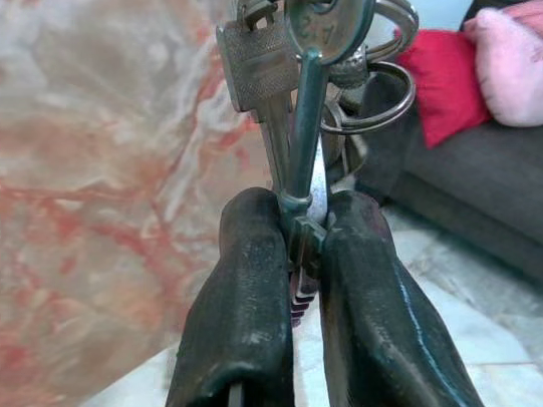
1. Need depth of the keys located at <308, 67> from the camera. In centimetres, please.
8.0
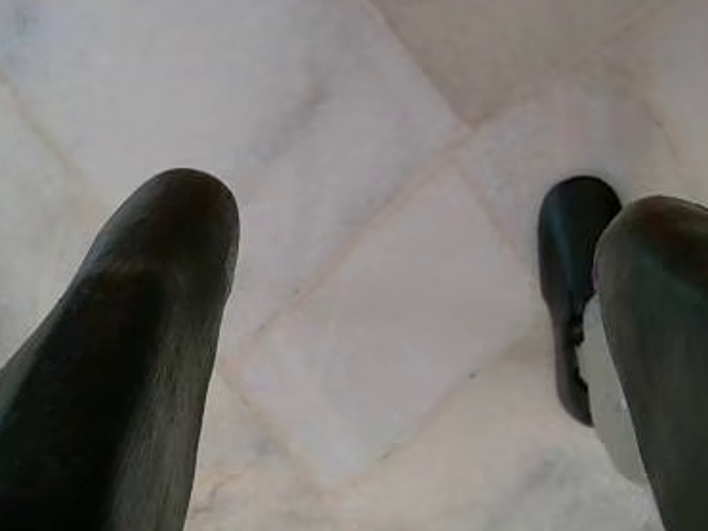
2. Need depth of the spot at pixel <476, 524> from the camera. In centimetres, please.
67.8
